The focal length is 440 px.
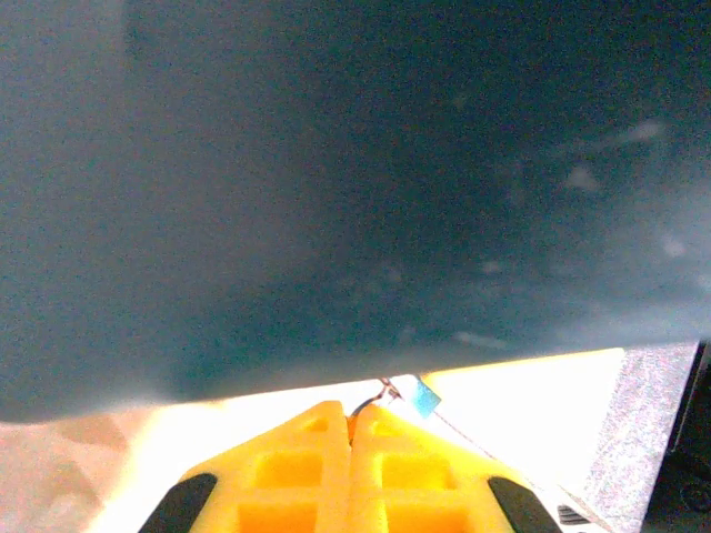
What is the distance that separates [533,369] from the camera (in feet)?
0.285

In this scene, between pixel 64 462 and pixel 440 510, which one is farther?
pixel 64 462

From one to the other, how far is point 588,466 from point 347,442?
0.052m

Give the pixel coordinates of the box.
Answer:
[356, 178]

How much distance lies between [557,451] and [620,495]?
28 millimetres

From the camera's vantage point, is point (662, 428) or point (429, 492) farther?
point (662, 428)

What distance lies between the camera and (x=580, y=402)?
84 mm

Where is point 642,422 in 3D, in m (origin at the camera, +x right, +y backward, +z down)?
(0.064, -0.094, 0.033)

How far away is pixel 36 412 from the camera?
0.253ft

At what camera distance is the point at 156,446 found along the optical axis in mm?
95

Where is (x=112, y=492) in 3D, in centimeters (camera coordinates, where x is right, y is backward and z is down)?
(-4.7, -8.6, 4.4)

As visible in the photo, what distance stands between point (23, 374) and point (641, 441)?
0.411ft

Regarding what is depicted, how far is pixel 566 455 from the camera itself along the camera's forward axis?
0.085 meters

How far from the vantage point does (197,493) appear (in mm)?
60

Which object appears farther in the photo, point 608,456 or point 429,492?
point 608,456

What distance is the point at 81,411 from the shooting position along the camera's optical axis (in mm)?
83

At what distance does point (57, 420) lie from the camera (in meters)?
0.080

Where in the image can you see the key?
[377,398]
